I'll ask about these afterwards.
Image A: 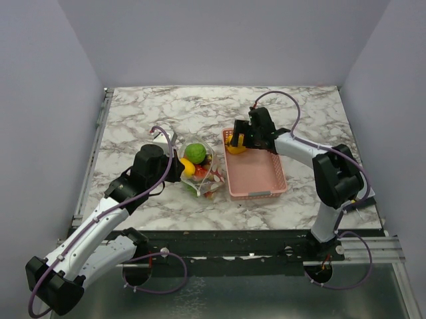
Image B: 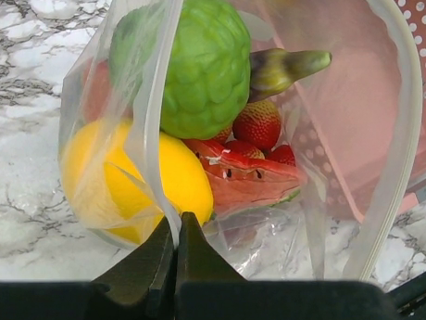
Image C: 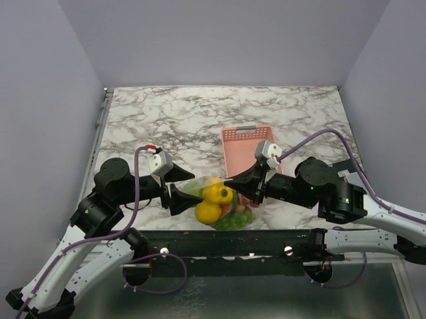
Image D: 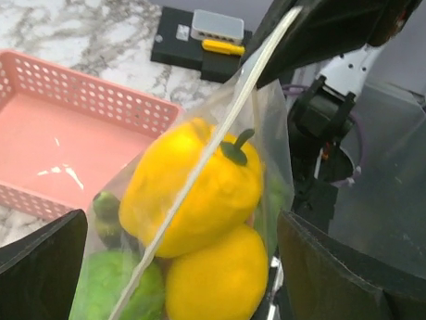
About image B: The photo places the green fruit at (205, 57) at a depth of 16 centimeters.
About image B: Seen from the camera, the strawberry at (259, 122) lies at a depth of 28 centimeters.
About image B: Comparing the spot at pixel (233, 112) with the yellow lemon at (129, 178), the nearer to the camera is the yellow lemon at (129, 178).
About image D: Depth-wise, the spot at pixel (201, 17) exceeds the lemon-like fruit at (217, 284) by 53 centimeters.
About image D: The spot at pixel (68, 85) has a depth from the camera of 55 centimeters.
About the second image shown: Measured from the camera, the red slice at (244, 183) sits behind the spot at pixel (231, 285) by 19 centimeters.
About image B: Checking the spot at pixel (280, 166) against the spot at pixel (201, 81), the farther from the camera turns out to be the spot at pixel (280, 166).
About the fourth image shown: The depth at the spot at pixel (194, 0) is 82 centimeters.
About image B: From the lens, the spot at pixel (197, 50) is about 16 centimeters away.
